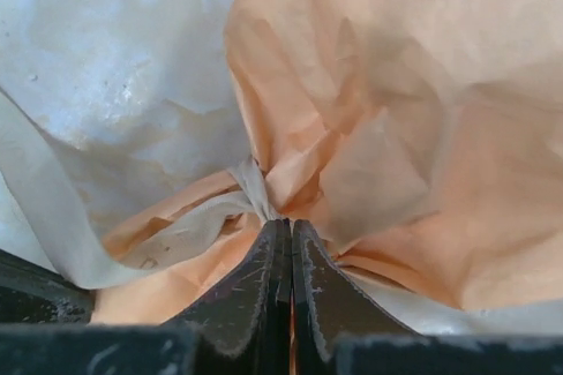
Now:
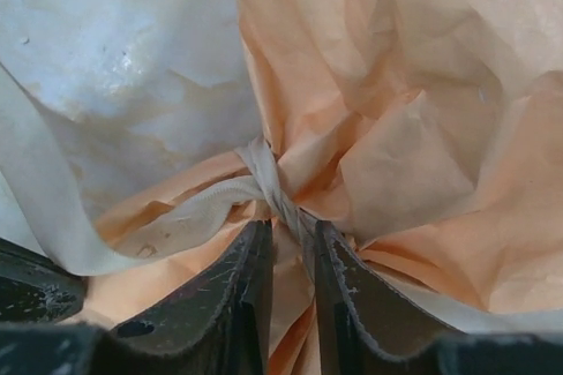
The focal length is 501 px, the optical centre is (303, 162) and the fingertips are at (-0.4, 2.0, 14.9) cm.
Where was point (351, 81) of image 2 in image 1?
[326, 102]
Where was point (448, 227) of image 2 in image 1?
[420, 232]
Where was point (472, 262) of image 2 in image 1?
[445, 264]
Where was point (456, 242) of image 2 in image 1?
[430, 246]
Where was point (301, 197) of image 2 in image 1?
[287, 208]
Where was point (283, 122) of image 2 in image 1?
[269, 142]
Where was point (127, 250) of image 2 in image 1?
[132, 263]
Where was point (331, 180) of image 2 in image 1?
[316, 192]
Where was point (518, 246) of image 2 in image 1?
[484, 247]
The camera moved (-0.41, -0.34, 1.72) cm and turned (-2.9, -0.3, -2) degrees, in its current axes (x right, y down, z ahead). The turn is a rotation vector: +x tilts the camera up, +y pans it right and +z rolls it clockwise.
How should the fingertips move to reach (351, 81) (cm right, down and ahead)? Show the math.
In image 1: (326, 102)
Lens distortion: small
Corrected for the turn = (326, 102) rotated by (2.9, 0.3, 2) degrees = (331, 77)
Parallax in x = 331 - 351 = -20 px
Pixels from centre = 331 - 303 = 28 px
Depth = (focal length * move right - pixels from centre * move ahead) / parallax = (501 * (-0.41) - 28 * 1.72) / (-20) = (-205.41 - 48.16) / (-20) = -253.57 / (-20) = 12.7 cm
Right of the camera = (x - centre x) * depth / focal length = (351 - 303) * 12.7 / 501 = 1.2 cm
Down from the camera = (y - centre y) * depth / focal length = (81 - 162) * 12.7 / 501 = -2.1 cm
Offset = (right, down, depth) - fingertips = (1.2, -2.1, 12.7) - (-0.4, 2.0, 14.9) = (1.6, -4.1, -2.2) cm
Would the fingertips close on that exact spot? no
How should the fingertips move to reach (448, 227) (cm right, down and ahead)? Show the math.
In image 1: (420, 232)
Lens distortion: small
Corrected for the turn = (420, 232) rotated by (2.9, 0.3, 2) degrees = (420, 210)
Parallax in x = 420 - 448 = -28 px
Pixels from centre = 420 - 303 = 117 px
Depth = (focal length * move right - pixels from centre * move ahead) / parallax = (501 * (-0.41) - 117 * 1.72) / (-28) = (-205.41 - 201.24) / (-28) = -406.65 / (-28) = 14.5 cm
Right of the camera = (x - centre x) * depth / focal length = (448 - 303) * 14.5 / 501 = 4.2 cm
Down from the camera = (y - centre y) * depth / focal length = (227 - 162) * 14.5 / 501 = 1.9 cm
Offset = (right, down, depth) - fingertips = (4.2, 1.9, 14.5) - (-0.4, 2.0, 14.9) = (4.6, -0.1, -0.4) cm
Would the fingertips close on that exact spot? maybe
